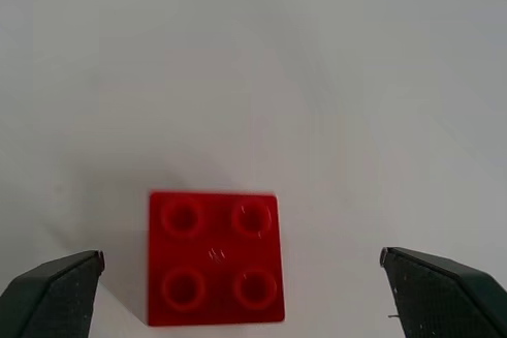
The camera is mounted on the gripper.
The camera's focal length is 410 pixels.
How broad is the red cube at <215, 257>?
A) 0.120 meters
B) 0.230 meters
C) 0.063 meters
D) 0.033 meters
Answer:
D
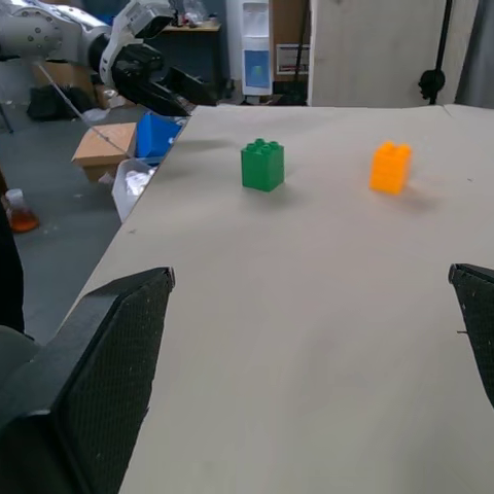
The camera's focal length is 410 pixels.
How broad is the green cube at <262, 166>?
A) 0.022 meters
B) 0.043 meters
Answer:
B
